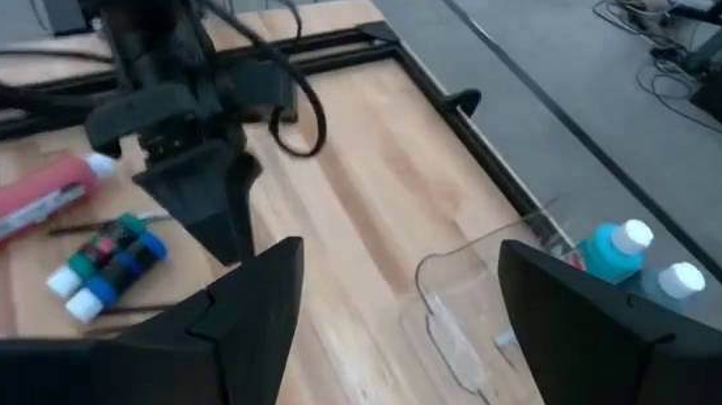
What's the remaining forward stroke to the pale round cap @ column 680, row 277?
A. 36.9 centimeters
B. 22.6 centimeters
B. 22.6 centimeters
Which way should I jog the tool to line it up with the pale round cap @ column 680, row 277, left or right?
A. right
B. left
A. right
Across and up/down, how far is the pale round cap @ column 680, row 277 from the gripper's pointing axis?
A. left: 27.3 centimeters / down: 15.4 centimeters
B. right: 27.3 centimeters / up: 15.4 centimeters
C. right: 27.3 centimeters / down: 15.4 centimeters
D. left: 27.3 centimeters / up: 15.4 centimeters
C. right: 27.3 centimeters / down: 15.4 centimeters
